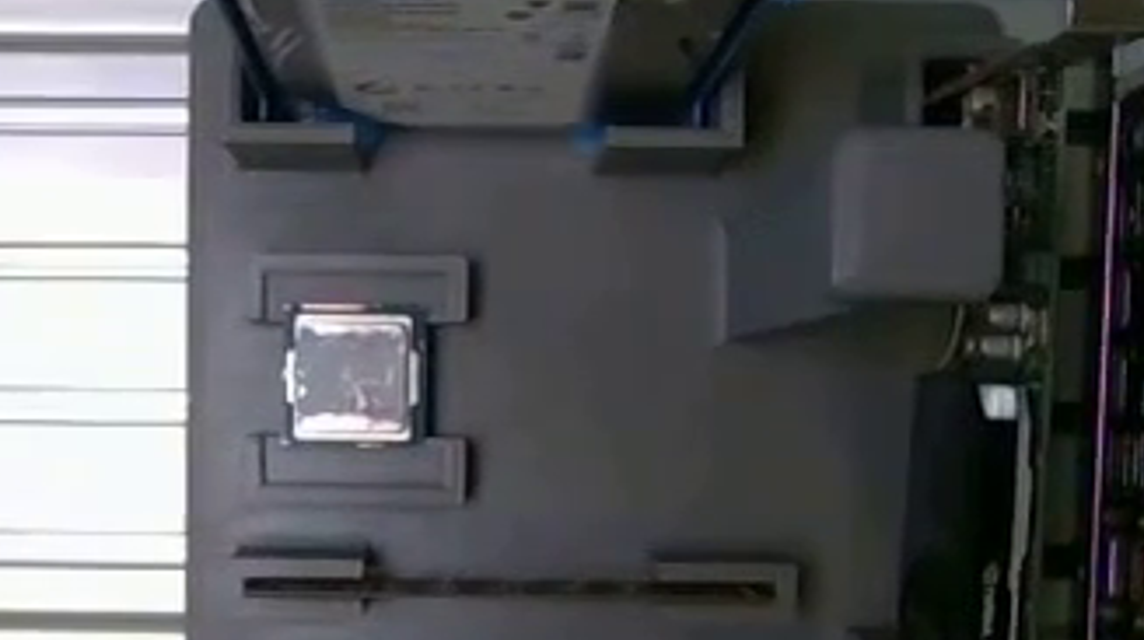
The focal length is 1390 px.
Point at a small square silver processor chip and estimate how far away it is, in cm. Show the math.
Position in the image: (351, 354)
Opposite edges: (285, 375), (421, 375)
Span in pixels = 421 − 285 = 136 px
True span ≈ 3.5 cm
Distance = focal length × true span ÷ span in pixels = 1390 × 3.5 ÷ 136 = 35.8 cm
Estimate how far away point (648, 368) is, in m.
0.369
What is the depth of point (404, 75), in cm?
31.3
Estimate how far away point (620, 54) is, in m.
0.294
